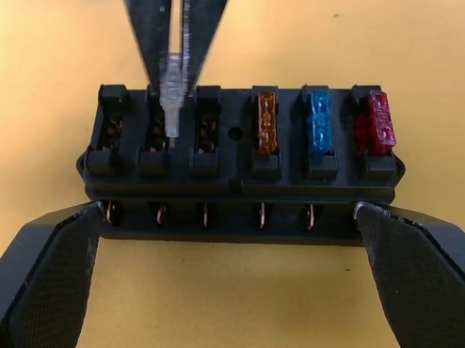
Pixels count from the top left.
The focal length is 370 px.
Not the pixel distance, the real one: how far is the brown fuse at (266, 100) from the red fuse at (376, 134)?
~3.2 centimetres
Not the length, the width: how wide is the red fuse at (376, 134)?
~1.1 centimetres
